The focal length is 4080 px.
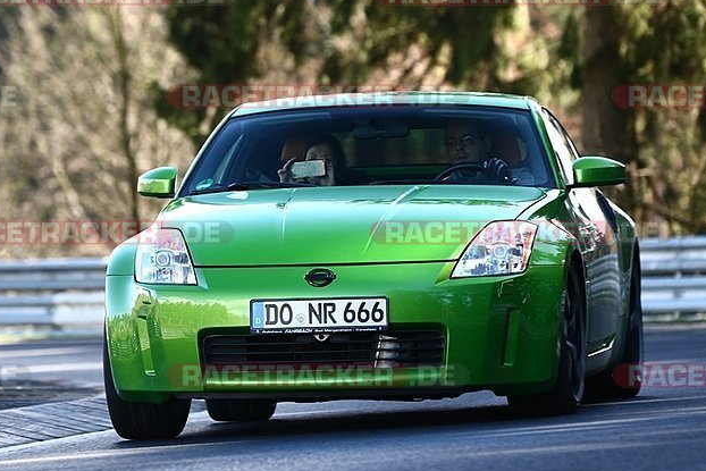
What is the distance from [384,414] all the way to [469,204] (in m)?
2.75

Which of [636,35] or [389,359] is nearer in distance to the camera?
[389,359]

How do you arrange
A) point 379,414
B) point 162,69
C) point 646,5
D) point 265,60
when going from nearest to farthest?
point 379,414 < point 646,5 < point 265,60 < point 162,69

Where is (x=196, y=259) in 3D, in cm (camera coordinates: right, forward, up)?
(-67, 1760, -10)

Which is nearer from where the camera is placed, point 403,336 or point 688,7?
point 403,336

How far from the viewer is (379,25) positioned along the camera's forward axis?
178ft

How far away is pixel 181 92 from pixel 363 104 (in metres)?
38.0

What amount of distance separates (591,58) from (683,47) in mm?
1106

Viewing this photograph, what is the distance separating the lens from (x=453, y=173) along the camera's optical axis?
774 inches

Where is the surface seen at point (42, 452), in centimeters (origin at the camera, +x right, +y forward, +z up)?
(-140, 1834, -98)

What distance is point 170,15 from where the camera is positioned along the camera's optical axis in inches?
2322

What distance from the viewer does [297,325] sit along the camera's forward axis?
1711cm

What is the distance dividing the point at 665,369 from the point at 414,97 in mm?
6169

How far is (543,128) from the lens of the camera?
2047 cm

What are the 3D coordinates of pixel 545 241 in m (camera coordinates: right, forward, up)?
(0.84, 17.81, -0.02)

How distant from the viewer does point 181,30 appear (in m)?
58.5

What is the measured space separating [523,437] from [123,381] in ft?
7.48

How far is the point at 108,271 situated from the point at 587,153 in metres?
30.6

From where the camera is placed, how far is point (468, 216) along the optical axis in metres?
17.7

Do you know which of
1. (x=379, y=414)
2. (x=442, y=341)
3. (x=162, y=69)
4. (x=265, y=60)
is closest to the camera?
(x=442, y=341)

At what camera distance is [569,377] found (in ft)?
59.4

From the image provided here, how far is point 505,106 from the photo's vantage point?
20.7 meters

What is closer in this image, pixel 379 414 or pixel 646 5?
pixel 379 414
